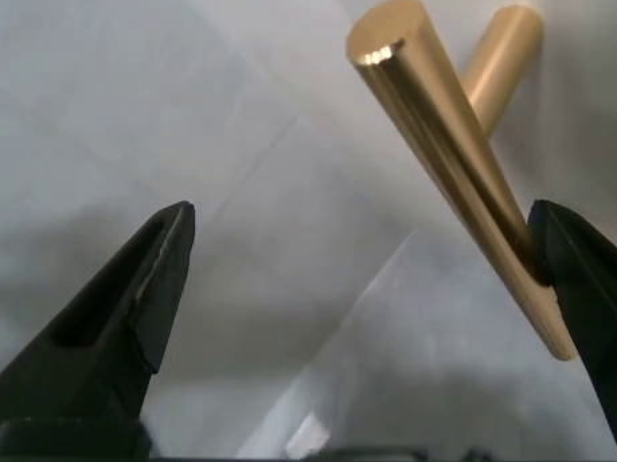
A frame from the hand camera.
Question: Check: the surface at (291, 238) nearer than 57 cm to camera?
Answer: No

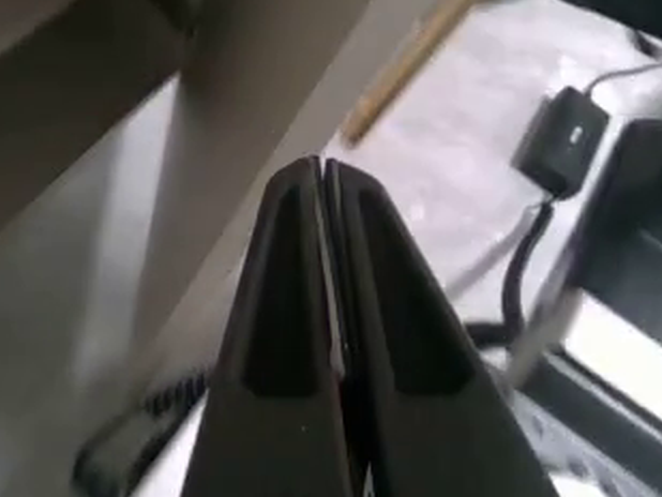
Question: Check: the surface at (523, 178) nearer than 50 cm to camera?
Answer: No

